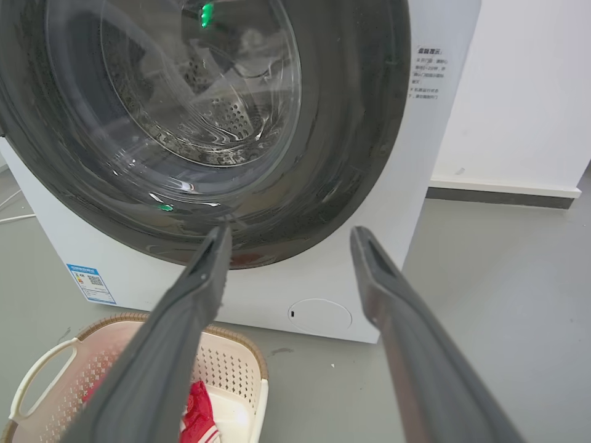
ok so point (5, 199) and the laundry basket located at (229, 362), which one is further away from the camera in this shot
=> Point (5, 199)
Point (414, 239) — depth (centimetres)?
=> About 86.2 cm
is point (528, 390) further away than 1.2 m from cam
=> No
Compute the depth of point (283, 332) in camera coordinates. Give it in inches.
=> About 24.4 in
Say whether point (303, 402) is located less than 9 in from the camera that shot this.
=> No
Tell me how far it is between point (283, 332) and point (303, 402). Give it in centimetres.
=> About 13.8 cm
